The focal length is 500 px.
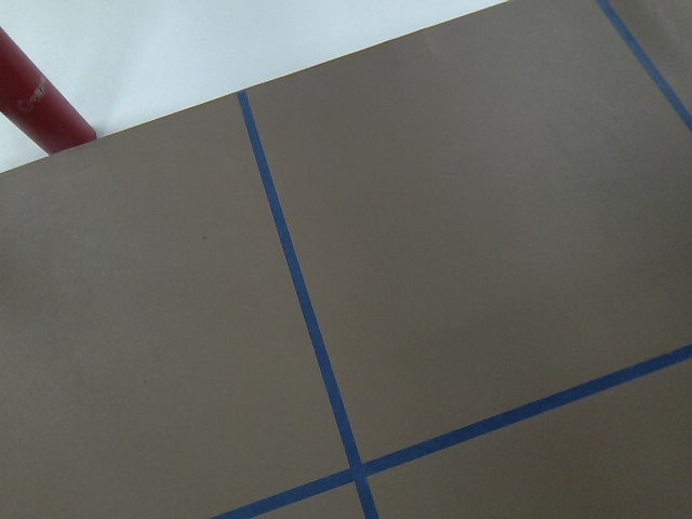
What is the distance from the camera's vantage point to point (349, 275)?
0.460m

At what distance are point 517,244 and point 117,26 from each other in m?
0.649

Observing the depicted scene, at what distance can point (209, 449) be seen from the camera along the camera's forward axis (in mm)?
418

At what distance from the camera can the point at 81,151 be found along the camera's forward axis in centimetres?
54.1

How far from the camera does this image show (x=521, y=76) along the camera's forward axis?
1.698ft

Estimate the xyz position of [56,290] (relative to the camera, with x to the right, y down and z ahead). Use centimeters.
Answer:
(-28.0, 2.7, 48.5)

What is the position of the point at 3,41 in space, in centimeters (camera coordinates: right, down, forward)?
(-35.5, -22.9, 51.7)

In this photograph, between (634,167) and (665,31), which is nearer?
(634,167)

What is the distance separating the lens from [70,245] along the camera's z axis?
1.644 feet

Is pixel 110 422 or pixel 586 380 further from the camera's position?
pixel 110 422

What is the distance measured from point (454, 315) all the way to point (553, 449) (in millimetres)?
128

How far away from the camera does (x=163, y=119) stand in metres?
0.546

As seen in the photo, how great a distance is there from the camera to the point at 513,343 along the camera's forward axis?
0.423 meters

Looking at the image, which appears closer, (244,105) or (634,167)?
(634,167)

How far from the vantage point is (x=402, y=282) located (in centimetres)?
45.2

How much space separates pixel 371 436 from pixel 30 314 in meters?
0.342

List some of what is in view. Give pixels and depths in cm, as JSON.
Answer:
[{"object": "red cylinder", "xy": [39, 91], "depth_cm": 56.4}]

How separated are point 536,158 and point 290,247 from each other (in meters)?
0.251
